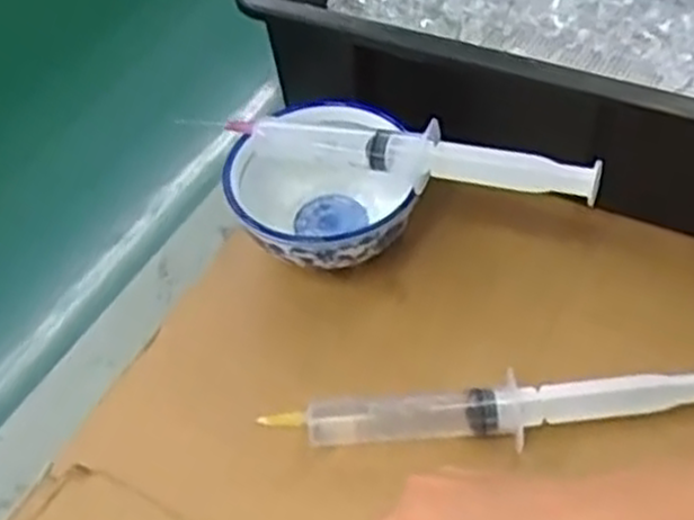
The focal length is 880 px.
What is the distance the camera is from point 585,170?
1.312 ft

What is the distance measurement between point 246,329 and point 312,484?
9.0 cm

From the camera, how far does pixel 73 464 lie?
1.301 feet

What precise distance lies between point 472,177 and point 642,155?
89 mm

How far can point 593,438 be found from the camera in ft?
1.279

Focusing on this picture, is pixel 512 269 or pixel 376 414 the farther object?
pixel 512 269

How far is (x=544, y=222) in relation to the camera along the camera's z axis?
47.3 centimetres

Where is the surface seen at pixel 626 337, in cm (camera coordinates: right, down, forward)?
(14.3, 4.0, 44.8)

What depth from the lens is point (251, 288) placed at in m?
0.445

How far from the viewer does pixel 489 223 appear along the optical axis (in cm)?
47.1

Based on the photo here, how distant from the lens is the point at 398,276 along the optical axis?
458mm

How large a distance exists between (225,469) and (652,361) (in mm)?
219

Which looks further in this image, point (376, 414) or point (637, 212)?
point (637, 212)

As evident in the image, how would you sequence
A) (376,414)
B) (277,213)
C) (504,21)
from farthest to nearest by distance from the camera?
(504,21), (277,213), (376,414)

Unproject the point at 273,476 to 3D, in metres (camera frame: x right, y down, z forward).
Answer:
(-0.033, 0.096, 0.387)

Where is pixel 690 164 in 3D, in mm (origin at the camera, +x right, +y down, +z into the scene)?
(166, -46, 424)

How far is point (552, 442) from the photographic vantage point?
387mm

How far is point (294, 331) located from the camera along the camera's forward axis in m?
0.440

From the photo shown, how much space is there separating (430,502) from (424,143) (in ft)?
0.649

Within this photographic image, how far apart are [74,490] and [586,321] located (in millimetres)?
263

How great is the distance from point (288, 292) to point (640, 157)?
7.45 inches

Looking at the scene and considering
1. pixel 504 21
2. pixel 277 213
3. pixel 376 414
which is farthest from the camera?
pixel 504 21
